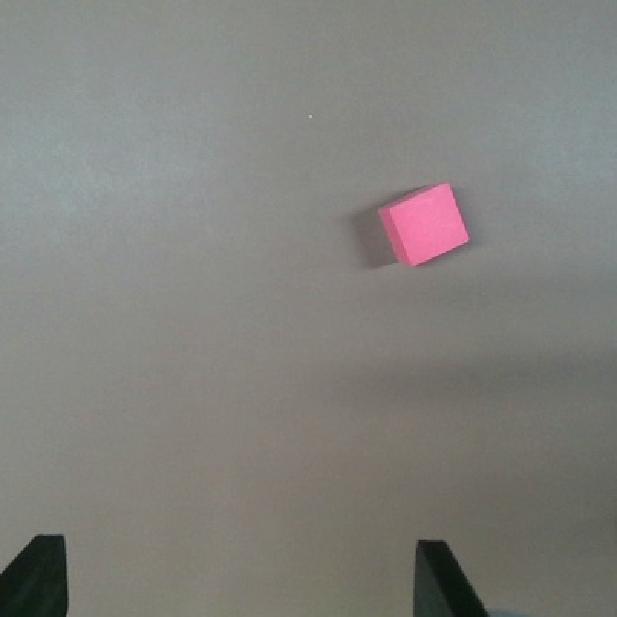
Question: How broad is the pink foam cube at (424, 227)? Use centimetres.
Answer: 6.8

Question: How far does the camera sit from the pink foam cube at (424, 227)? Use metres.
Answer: 0.549

